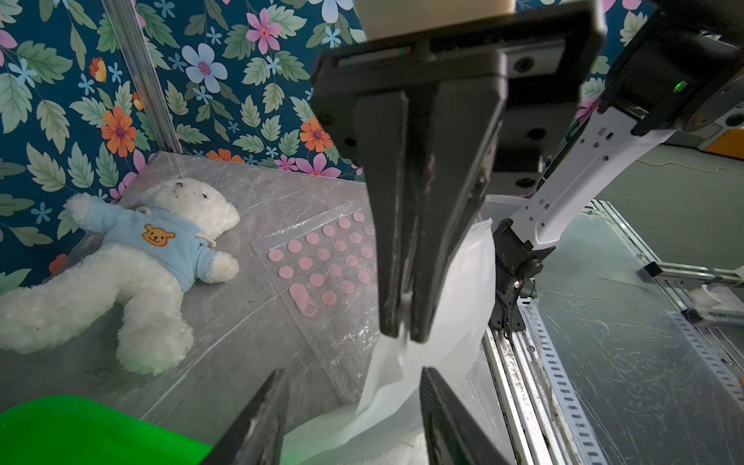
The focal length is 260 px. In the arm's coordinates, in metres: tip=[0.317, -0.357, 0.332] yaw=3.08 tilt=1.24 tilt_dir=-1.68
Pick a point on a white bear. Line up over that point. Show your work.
White bear: pixel (153, 254)
Where the gripper would land: (324, 464)
Gap right in the picture ≈ -0.259 m
Gap up in the picture ≈ 0.203 m
Picture right, in the arm's axes = (cos(yaw), sin(yaw)) = (cos(3.08), sin(3.08)) = (-0.998, 0.062)
Picture up, in the arm's axes = (-sin(yaw), cos(yaw)) = (-0.062, -0.998)
Move = gap right * picture right + gap up * picture up = -0.259 * (-0.998, 0.062) + 0.203 * (-0.062, -0.998) = (0.246, -0.219) m
Goal = tip + move = (0.317, -0.357) + (0.246, -0.219) = (0.563, -0.576) m
Distance to move = sqrt(0.246^2 + (-0.219)^2) = 0.329 m
Lined up before the move (within 0.02 m)? 0.329 >= 0.02, so no
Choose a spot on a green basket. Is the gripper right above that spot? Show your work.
Green basket: pixel (60, 430)
Where the gripper would land: (324, 464)
Gap right in the picture ≈ -0.254 m
Gap up in the picture ≈ 0.015 m
Picture right, in the arm's axes = (cos(yaw), sin(yaw)) = (cos(3.08), sin(3.08)) = (-0.998, 0.062)
Picture up, in the arm's axes = (-sin(yaw), cos(yaw)) = (-0.062, -0.998)
Move = gap right * picture right + gap up * picture up = -0.254 * (-0.998, 0.062) + 0.015 * (-0.062, -0.998) = (0.253, -0.031) m
Goal = tip + move = (0.317, -0.357) + (0.253, -0.031) = (0.570, -0.388) m
Distance to move = sqrt(0.253^2 + (-0.031)^2) = 0.255 m
Lined up (within 0.02 m)? 0.255 >= 0.02, so no
